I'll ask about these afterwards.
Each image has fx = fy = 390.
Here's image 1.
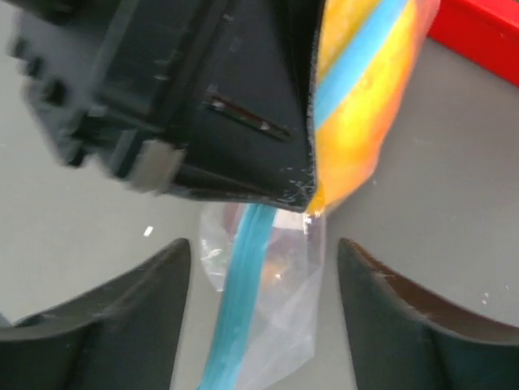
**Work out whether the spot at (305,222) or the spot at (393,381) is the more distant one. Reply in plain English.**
Probably the spot at (305,222).

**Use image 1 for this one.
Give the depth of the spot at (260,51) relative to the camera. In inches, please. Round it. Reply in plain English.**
4 inches.

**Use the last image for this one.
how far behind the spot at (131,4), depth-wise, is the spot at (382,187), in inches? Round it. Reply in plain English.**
It's 9 inches deeper.

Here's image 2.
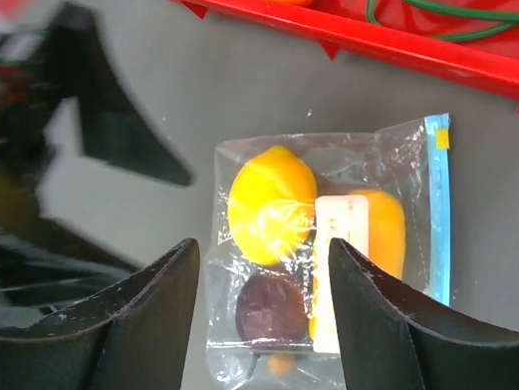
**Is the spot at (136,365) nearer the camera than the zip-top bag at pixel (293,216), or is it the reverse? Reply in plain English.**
Closer: the spot at (136,365)

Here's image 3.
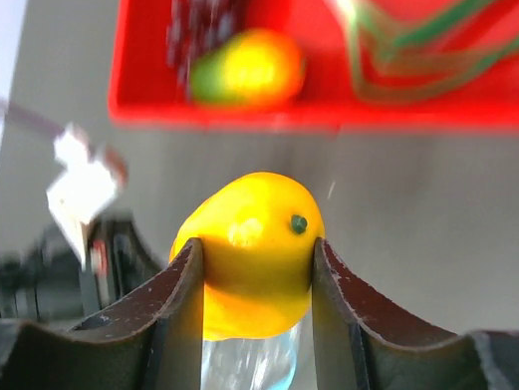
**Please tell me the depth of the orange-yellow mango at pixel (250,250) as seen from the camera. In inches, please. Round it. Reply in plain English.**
About 5 inches from the camera.

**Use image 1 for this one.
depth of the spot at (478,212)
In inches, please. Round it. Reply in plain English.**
I'd say 11 inches.

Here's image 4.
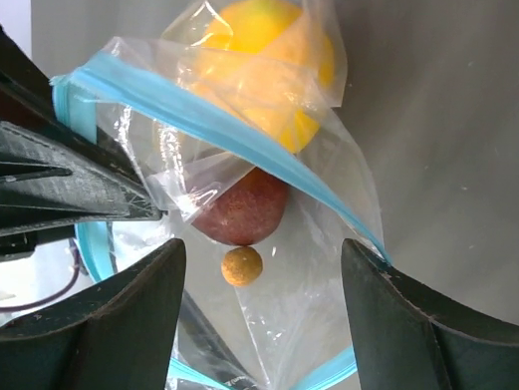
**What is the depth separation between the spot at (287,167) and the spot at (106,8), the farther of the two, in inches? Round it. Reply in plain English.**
I'd say 11 inches.

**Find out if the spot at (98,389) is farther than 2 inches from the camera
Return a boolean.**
true

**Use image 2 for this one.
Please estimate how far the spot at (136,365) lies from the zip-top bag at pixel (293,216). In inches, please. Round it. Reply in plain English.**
Approximately 8 inches.

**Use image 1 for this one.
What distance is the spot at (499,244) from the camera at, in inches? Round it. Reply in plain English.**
It's about 11 inches away.

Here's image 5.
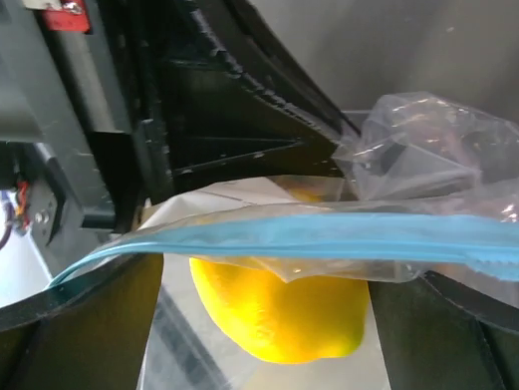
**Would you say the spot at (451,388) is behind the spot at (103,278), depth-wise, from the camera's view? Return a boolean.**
false

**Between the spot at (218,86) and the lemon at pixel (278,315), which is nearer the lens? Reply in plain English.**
It's the spot at (218,86).

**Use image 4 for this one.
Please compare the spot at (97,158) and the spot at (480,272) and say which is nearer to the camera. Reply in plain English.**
The spot at (97,158), I think.

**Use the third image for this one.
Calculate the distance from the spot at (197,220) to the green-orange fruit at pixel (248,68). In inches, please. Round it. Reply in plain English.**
My estimate is 8 inches.

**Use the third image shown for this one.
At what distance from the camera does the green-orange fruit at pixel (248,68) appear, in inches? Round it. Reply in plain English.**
The camera is 13 inches from the green-orange fruit at pixel (248,68).

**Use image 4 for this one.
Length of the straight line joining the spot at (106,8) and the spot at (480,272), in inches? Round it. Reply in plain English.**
approx 15 inches

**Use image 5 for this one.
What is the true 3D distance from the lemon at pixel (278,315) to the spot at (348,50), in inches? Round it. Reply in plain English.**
Roughly 4 inches.

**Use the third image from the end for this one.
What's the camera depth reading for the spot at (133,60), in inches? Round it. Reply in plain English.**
Maybe 15 inches.

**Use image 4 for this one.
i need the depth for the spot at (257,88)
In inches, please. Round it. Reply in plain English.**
Maybe 5 inches.

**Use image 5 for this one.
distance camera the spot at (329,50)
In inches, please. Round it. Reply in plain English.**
It's roughly 7 inches from the lens.

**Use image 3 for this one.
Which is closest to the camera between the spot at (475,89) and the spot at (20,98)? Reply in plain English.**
Looks like the spot at (475,89).

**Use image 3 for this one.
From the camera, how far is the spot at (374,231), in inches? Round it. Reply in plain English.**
Approximately 13 inches.

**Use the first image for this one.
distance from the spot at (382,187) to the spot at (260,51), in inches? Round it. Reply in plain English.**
Just about 8 inches.

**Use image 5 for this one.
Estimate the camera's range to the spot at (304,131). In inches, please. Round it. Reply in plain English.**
Close to 5 inches.

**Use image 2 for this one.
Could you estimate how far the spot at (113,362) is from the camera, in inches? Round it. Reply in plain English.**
Its depth is about 3 inches.

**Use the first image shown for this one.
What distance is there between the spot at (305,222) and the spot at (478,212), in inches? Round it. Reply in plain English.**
They're about 6 inches apart.

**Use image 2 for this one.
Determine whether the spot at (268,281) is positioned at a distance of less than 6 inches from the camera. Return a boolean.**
false

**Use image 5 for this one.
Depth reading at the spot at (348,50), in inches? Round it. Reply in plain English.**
Maybe 7 inches.

